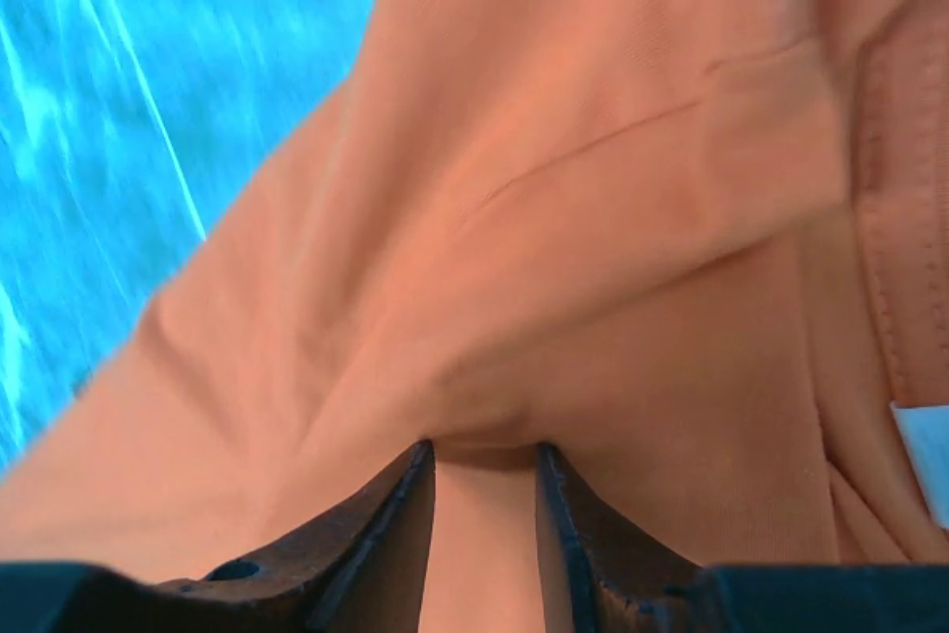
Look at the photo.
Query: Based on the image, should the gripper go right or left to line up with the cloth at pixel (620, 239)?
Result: right
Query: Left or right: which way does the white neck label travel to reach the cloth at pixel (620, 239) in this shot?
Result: left
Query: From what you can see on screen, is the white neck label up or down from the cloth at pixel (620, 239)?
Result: down
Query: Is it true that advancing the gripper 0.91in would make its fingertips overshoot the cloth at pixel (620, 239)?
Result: yes
